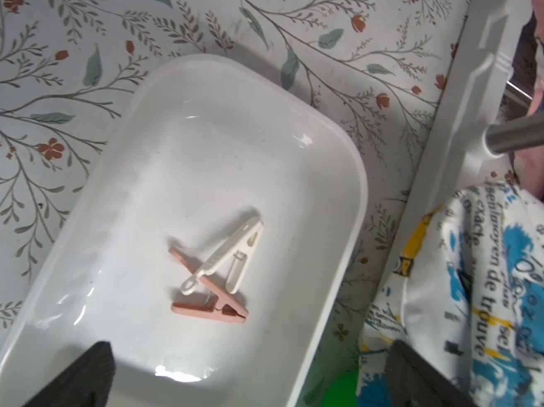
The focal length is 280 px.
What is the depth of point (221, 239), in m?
0.23
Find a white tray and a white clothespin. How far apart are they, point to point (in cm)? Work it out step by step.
White tray: at (346, 156), depth ≈ 19.3 cm
White clothespin: at (225, 251), depth ≈ 21.2 cm
Difference across the image ≈ 10.7 cm
Depth difference = 21.2 - 19.3 = 1.9 cm
Straight-line distance = sqrt(difference across the image^2 + depth difference^2) = sqrt(10.7^2 + 1.9^2) = 10.9 cm
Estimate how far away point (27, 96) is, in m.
0.20
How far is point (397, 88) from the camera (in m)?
0.28
